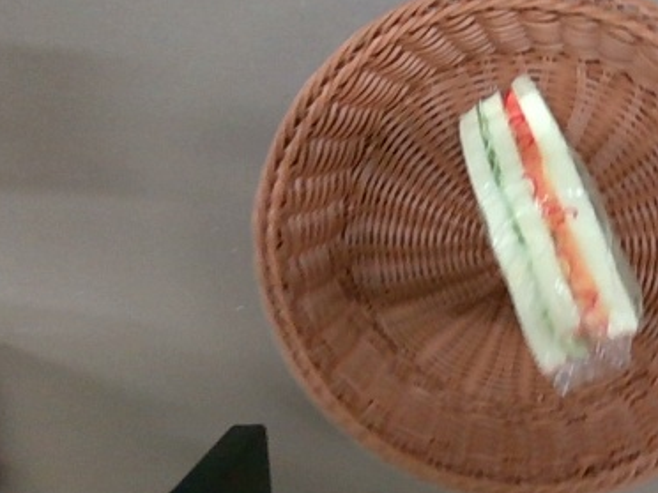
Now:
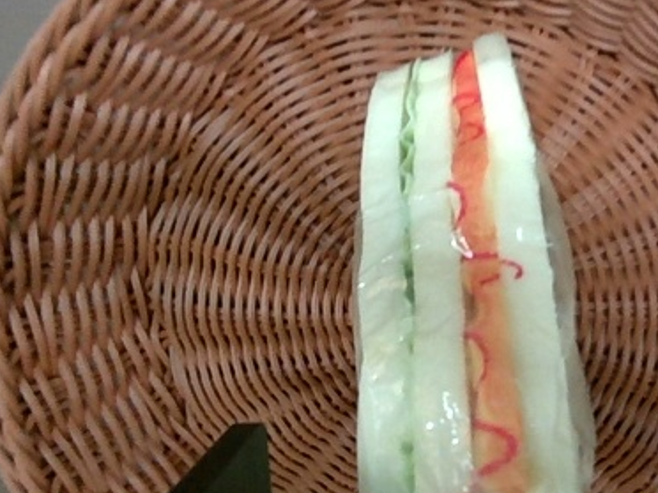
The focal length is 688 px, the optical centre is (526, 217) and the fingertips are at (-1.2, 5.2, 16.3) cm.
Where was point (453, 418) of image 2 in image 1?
[562, 293]
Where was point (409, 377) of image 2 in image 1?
[535, 280]
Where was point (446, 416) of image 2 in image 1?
[559, 293]
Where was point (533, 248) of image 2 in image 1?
[579, 198]
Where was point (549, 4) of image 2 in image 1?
[547, 44]
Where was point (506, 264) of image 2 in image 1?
[567, 211]
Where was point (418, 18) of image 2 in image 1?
[470, 72]
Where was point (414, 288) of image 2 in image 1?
[523, 236]
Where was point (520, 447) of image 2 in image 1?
[599, 296]
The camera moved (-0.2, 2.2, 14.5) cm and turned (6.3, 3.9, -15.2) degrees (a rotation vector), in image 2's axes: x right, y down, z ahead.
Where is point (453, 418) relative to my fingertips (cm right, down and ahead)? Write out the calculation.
Match in image 1: (562, 293)
Lens distortion: small
Corrected for the turn = (562, 293) rotated by (-6.3, -3.9, 15.2) degrees = (484, 371)
Shift in y = 371 - 418 = -47 px
Pixels from centre = 371 - 217 = 154 px
Depth = (focal length * move down - pixels from centre * move ahead) / shift = (688 * 2.2 - 154 * 14.5) / (-47) = (1513.6 - 2233) / (-47) = -719.4 / (-47) = 15.3 cm
Right of the camera = (x - centre x) * depth / focal length = (453 - 526) * 15.3 / 688 = -1.6 cm
Down from the camera = (y - centre y) * depth / focal length = (418 - 217) * 15.3 / 688 = 4.5 cm
From the fingertips = (right, down, depth) - fingertips = (-1.6, 4.5, 15.3) - (-1.2, 5.2, 16.3) = (-0.4, -0.7, -1.0) cm
Would closing now pinch that exact spot? yes
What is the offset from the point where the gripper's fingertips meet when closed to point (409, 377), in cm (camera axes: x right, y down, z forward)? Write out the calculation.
Match in image 1: (535, 280)
Lens distortion: small
Corrected for the turn = (535, 280) rotated by (-6.3, -3.9, 15.2) degrees = (461, 351)
Shift in x = 461 - 409 = 52 px
Pixels from centre = 461 - 526 = -65 px
Depth = (focal length * move right - pixels from centre * move ahead) / shift = (688 * (-0.2) - (-65) * 14.5) / 52 = (-137.6 - (-942.5)) / 52 = 804.9 / 52 = 15.5 cm
Right of the camera = (x - centre x) * depth / focal length = (409 - 526) * 15.5 / 688 = -2.6 cm
Down from the camera = (y - centre y) * depth / focal length = (377 - 217) * 15.5 / 688 = 3.6 cm
From the fingertips = (right, down, depth) - fingertips = (-2.6, 3.6, 15.5) - (-1.2, 5.2, 16.3) = (-1.4, -1.6, -0.8) cm
Would closing now pinch that exact spot? maybe
